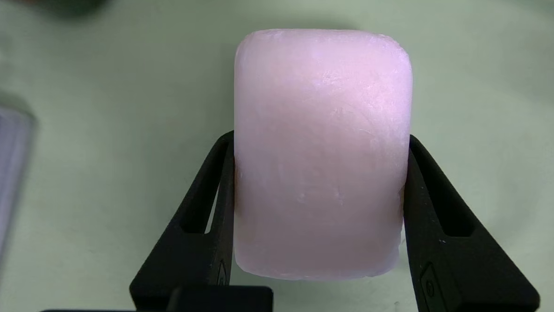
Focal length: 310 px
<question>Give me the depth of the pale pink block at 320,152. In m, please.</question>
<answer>Somewhere near 0.11 m.</answer>
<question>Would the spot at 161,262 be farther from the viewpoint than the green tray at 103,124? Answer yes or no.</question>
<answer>no</answer>
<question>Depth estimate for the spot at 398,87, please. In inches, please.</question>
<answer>Looks like 4 in.</answer>
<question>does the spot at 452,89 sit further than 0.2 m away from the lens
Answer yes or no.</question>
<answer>no</answer>
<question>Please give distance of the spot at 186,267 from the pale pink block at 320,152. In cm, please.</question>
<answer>~6 cm</answer>
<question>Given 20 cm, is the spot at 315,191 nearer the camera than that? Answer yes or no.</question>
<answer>yes</answer>
